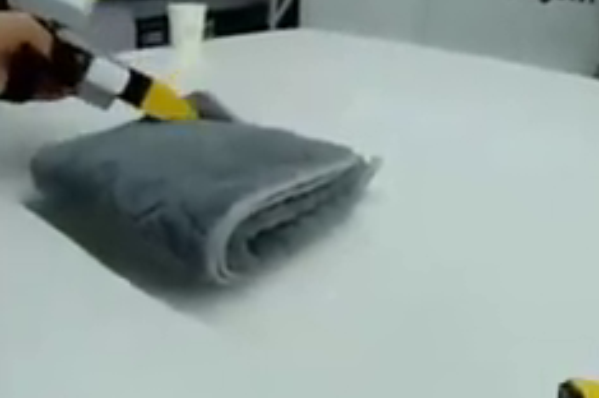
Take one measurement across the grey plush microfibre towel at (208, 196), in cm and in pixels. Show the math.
True size ≈ 19.5 cm
Edges: (60, 143), (315, 235)
Size in the image = √((315 − 60)² + (235 − 143)²) = 271 px
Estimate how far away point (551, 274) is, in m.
0.290
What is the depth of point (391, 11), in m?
2.747
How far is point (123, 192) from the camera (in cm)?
32.2
